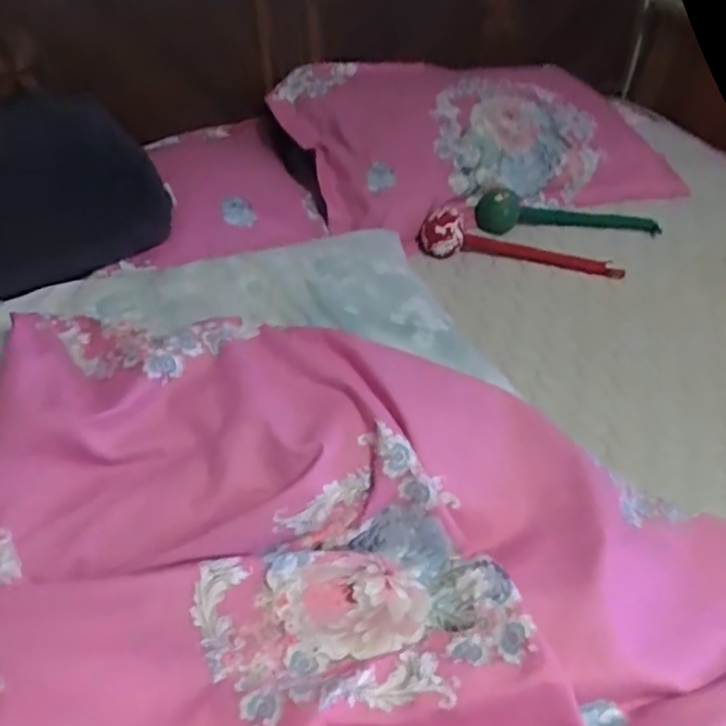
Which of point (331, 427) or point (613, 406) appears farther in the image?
point (613, 406)

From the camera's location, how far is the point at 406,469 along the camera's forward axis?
0.69m

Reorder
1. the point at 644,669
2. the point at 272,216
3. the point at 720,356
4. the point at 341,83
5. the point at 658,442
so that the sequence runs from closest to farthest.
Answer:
the point at 644,669, the point at 658,442, the point at 720,356, the point at 272,216, the point at 341,83

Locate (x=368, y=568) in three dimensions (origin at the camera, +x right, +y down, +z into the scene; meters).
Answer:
(0.005, 0.205, 0.673)

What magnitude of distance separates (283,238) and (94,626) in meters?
0.65

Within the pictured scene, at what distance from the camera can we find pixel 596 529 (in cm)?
69.6

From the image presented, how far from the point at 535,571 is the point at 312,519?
22.8 centimetres

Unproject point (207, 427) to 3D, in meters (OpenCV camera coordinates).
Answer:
(-0.162, 0.067, 0.701)

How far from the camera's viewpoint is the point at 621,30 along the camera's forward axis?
1524 mm

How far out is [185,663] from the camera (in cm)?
62.9

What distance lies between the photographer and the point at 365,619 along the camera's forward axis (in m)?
0.65

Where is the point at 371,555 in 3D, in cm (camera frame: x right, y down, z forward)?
(0.9, 19.9, 69.6)

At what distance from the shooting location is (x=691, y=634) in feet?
2.06

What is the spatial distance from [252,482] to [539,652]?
0.31m

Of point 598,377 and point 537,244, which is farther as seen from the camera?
point 537,244

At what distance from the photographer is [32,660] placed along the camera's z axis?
613 mm

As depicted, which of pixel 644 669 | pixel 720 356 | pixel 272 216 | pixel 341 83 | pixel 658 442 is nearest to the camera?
pixel 644 669

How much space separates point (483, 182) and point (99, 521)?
32.73 inches

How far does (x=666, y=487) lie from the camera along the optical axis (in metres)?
0.81

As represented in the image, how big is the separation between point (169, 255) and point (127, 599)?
531 millimetres

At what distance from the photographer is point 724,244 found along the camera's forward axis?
1.14 meters

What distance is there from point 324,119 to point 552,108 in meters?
0.41

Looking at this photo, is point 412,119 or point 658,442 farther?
point 412,119
